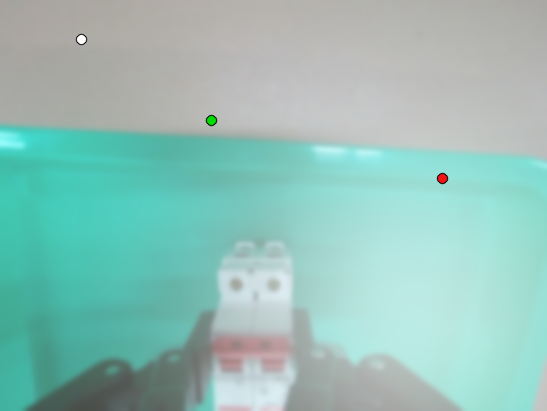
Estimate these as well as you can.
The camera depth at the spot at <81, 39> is 17.1 centimetres.
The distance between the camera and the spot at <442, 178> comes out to 16.2 centimetres.
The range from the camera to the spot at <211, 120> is 18.2 centimetres.
